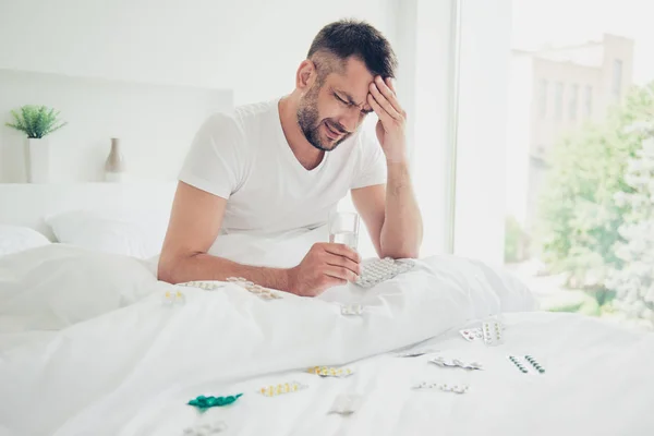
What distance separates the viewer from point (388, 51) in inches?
72.5

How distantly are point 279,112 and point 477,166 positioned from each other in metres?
2.51

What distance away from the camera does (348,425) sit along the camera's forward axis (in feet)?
2.88

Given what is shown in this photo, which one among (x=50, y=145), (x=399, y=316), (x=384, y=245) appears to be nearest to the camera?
(x=399, y=316)

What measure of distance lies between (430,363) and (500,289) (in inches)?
17.0

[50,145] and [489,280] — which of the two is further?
[50,145]

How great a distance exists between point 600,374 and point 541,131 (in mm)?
3205

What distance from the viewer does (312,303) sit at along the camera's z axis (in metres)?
1.24

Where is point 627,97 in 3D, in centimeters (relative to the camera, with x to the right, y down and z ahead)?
(155, -62, 345)

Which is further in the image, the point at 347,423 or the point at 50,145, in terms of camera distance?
the point at 50,145

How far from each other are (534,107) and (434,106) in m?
0.60

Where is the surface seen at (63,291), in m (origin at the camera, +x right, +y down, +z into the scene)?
(-0.51, 0.14, 1.31)

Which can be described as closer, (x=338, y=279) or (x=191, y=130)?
(x=338, y=279)

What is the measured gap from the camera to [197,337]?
41.8 inches

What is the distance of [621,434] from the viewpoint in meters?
0.83

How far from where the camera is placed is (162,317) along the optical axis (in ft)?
3.53

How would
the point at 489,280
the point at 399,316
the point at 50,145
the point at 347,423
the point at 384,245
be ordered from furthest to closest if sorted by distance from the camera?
the point at 50,145
the point at 384,245
the point at 489,280
the point at 399,316
the point at 347,423

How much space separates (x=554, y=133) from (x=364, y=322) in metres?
3.08

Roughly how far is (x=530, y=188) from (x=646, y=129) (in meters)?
0.88

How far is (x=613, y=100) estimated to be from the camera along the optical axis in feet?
11.6

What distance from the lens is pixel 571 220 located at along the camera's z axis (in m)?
3.75

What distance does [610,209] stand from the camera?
3.48 meters

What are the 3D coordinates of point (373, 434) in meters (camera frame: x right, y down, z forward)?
(0.06, 0.28, 0.86)
